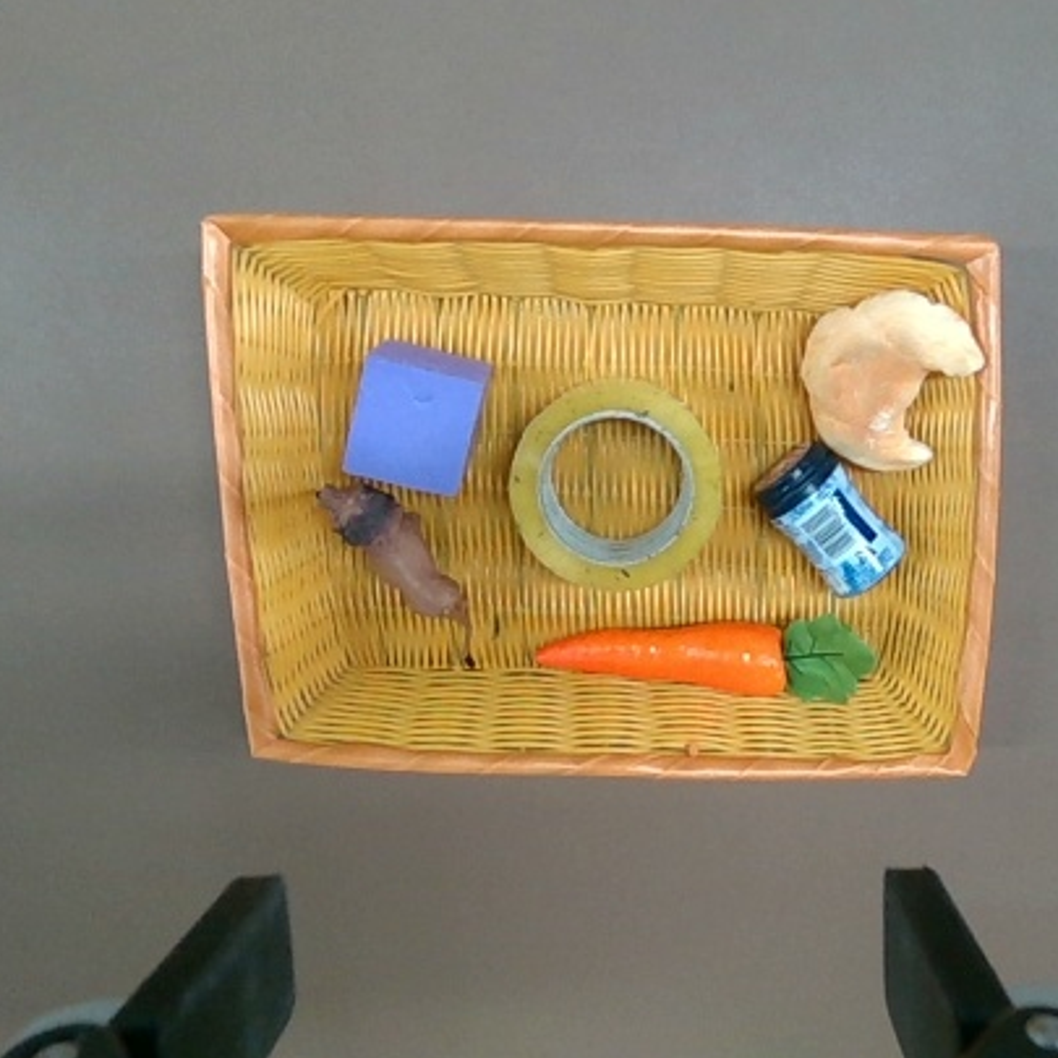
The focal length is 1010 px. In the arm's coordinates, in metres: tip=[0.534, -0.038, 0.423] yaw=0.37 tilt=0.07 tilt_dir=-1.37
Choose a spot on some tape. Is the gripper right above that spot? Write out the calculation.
Tape: pixel (589, 560)
Spot straight below the gripper: (638, 490)
Error right in the image ≈ -0.025 m
Error up in the image ≈ -0.031 m
Image right, in the arm's axes = (cos(yaw), sin(yaw)) = (cos(0.37), sin(0.37)) = (0.932, 0.362)
Image up, in the arm's axes = (-sin(yaw), cos(yaw)) = (-0.362, 0.932)
Move = error right × image right + error up × image up = -0.025 × (0.932, 0.362) + (-0.031) × (-0.362, 0.932) = (-0.012, -0.038) m
Goal = tip + move = (0.534, -0.038) + (-0.012, -0.038) = (0.522, -0.076) m
Distance to move = √((-0.012)² + (-0.038)²) = 0.040 m
Lined up (within 0.02 m)? 0.040 ≥ 0.02, so no
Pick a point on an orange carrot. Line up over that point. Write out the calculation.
Orange carrot: pixel (717, 657)
Spot straight below the gripper: (638, 490)
Error right in the image ≈ 0.044 m
Error up in the image ≈ -0.091 m
Image right, in the arm's axes = (cos(yaw), sin(yaw)) = (cos(0.37), sin(0.37)) = (0.932, 0.362)
Image up, in the arm's axes = (-sin(yaw), cos(yaw)) = (-0.362, 0.932)
Move = error right × image right + error up × image up = 0.044 × (0.932, 0.362) + (-0.091) × (-0.362, 0.932) = (0.074, -0.069) m
Goal = tip + move = (0.534, -0.038) + (0.074, -0.069) = (0.608, -0.107) m
Distance to move = √(0.074² + (-0.069)²) = 0.101 m
Lined up before the move (within 0.02 m)? 0.101 ≥ 0.02, so no
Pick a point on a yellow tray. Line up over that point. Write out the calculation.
Yellow tray: pixel (698, 312)
Spot straight below the gripper: (638, 490)
Error right in the image ≈ 0.034 m
Error up in the image ≈ 0.099 m
Image right, in the arm's axes = (cos(yaw), sin(yaw)) = (cos(0.37), sin(0.37)) = (0.932, 0.362)
Image up, in the arm's axes = (-sin(yaw), cos(yaw)) = (-0.362, 0.932)
Move = error right × image right + error up × image up = 0.034 × (0.932, 0.362) + 0.099 × (-0.362, 0.932) = (-0.004, 0.105) m
Goal = tip + move = (0.534, -0.038) + (-0.004, 0.105) = (0.530, 0.067) m
Distance to move = √((-0.004)² + 0.105²) = 0.105 m
Lined up before the move (within 0.02 m)? 0.105 ≥ 0.02, so no
